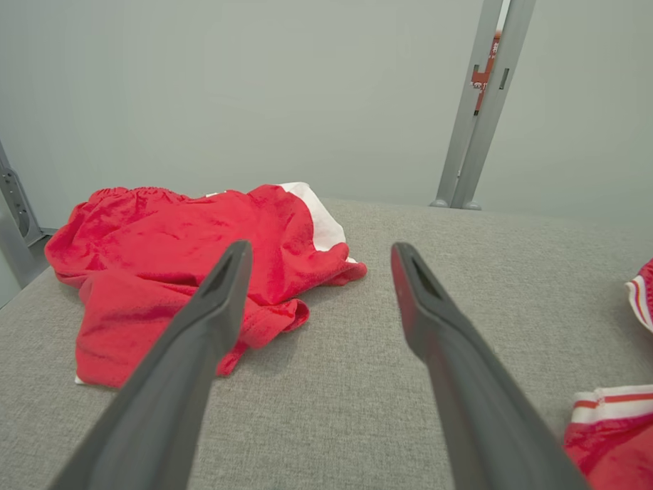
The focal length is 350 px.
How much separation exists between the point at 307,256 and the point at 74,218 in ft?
0.741

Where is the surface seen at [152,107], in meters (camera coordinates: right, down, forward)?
(-0.344, -0.273, 0.657)

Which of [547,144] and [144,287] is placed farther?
[547,144]

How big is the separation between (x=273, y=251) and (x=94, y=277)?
0.121m

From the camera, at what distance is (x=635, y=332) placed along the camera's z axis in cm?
26.1

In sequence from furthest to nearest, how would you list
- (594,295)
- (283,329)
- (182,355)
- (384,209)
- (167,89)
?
(167,89), (384,209), (594,295), (283,329), (182,355)

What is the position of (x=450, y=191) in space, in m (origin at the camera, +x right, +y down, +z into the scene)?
(0.255, -0.111, 0.725)

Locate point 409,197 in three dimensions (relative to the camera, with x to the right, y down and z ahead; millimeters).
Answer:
(174, -100, 735)

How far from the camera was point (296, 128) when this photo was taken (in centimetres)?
66.9

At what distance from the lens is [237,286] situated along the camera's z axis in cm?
8.7

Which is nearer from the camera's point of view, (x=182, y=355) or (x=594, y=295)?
(x=182, y=355)

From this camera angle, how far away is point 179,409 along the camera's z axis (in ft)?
0.207

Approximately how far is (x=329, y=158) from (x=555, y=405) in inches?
22.59

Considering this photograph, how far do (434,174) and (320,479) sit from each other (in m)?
0.632

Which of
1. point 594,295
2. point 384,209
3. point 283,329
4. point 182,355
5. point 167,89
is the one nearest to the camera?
point 182,355

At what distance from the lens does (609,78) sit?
0.590 metres

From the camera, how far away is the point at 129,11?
0.567 m

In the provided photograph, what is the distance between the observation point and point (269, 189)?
0.343 metres

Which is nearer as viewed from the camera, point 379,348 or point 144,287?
point 144,287

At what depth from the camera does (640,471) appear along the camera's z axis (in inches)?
6.41

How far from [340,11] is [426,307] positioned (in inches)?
24.62

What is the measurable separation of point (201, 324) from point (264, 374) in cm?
15.5

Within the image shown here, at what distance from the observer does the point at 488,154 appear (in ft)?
2.224
